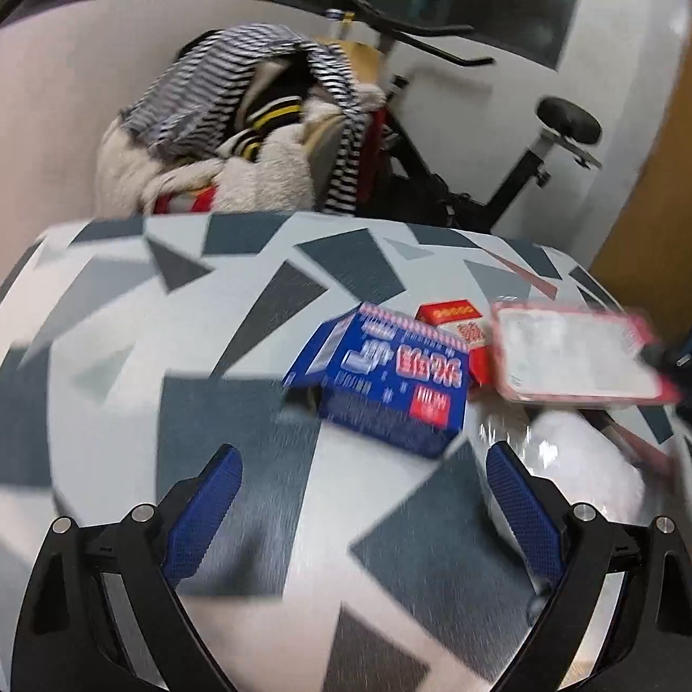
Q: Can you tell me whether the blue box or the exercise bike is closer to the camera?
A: the blue box
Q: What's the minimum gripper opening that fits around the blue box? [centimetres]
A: approx. 11.1 cm
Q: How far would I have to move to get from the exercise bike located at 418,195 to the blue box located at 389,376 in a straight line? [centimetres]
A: approx. 87.2 cm
